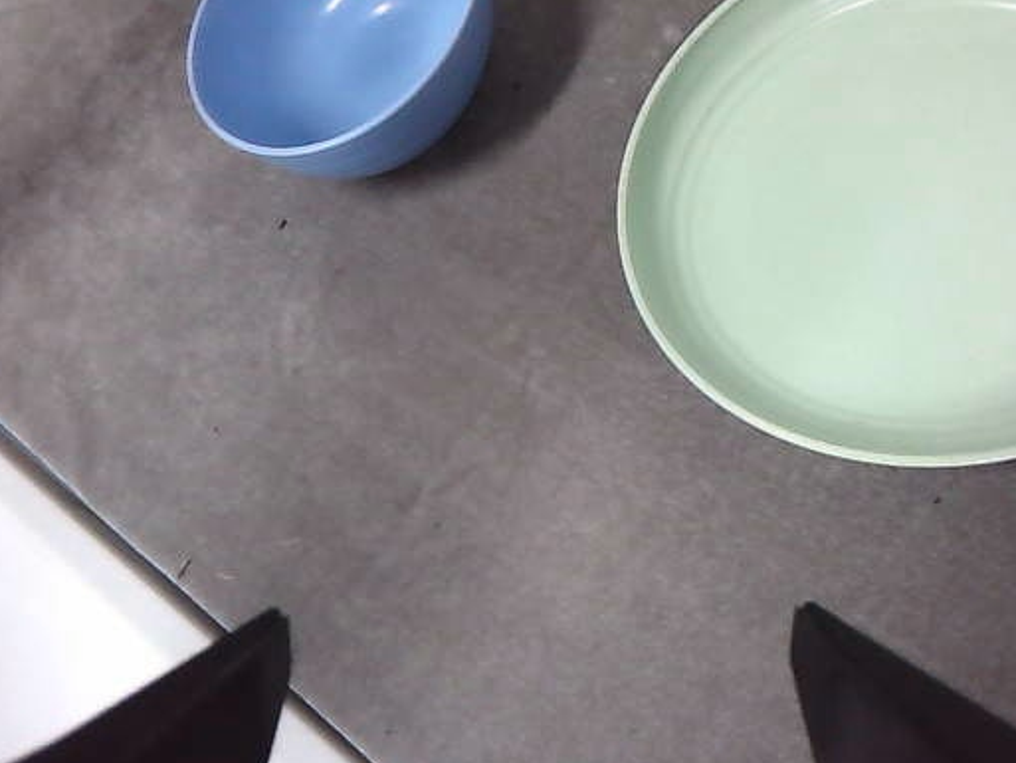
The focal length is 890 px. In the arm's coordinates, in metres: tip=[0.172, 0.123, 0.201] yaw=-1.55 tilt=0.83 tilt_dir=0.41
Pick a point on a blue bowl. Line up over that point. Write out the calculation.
Blue bowl: pixel (337, 50)
Going straight down, the gripper lands at: (759, 720)
Error right in the image ≈ -0.165 m
Error up in the image ≈ 0.297 m
Image right, in the arm's axes = (cos(yaw), sin(yaw)) = (cos(-1.55), sin(-1.55)) = (0.021, -1.000)
Image up, in the arm's axes = (-sin(yaw), cos(yaw)) = (1.000, 0.021)
Move = error right × image right + error up × image up = -0.165 × (0.021, -1.000) + 0.297 × (1.000, 0.021) = (0.294, 0.171) m
Goal = tip + move = (0.172, 0.123) + (0.294, 0.171) = (0.466, 0.294) m
Length of the move = √(0.294² + 0.171²) = 0.340 m
Already lined up (within 0.02 m)? 0.340 ≥ 0.02, so no
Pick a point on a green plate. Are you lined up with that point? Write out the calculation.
Green plate: pixel (904, 195)
Going straight down, the gripper lands at: (759, 720)
Error right in the image ≈ 0.065 m
Error up in the image ≈ 0.171 m
Image right, in the arm's axes = (cos(yaw), sin(yaw)) = (cos(-1.55), sin(-1.55)) = (0.021, -1.000)
Image up, in the arm's axes = (-sin(yaw), cos(yaw)) = (1.000, 0.021)
Move = error right × image right + error up × image up = 0.065 × (0.021, -1.000) + 0.171 × (1.000, 0.021) = (0.172, -0.061) m
Goal = tip + move = (0.172, 0.123) + (0.172, -0.061) = (0.344, 0.062) m
Length of the move = √(0.172² + (-0.061)²) = 0.182 m
Lined up (within 0.02 m)? 0.182 ≥ 0.02, so no
